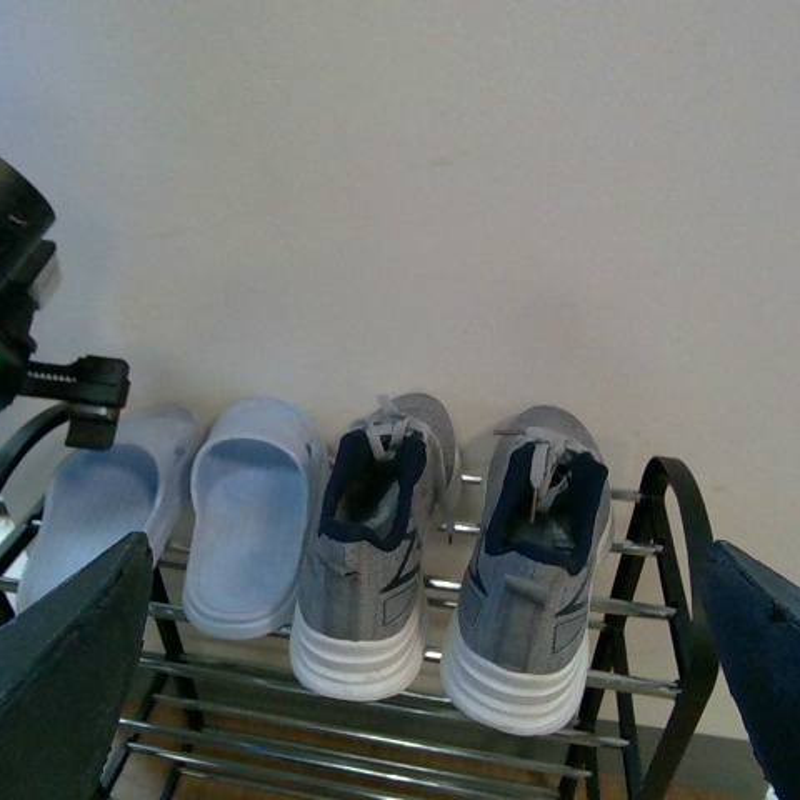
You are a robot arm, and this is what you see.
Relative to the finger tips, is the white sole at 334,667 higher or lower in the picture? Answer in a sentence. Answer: In the picture, the white sole at 334,667 appears lower than the finger tips.
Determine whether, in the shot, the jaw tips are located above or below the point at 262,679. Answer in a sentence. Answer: The jaw tips appear above the point at 262,679 in the shot.
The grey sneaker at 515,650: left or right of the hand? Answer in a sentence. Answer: The grey sneaker at 515,650 lies to the gripper's right.
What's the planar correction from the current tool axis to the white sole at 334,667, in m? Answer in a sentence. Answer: To center the white sole at 334,667 on the tool axis, the gripper moves 0.032 m left and 0.256 m down.
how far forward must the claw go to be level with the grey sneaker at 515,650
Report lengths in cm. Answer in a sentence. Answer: To be level with the grey sneaker at 515,650, the gripper must still advance 16.9 cm.
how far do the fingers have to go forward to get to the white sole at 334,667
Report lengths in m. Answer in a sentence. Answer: The gripper's remaining advance to be level with the white sole at 334,667 is 0.183 m.
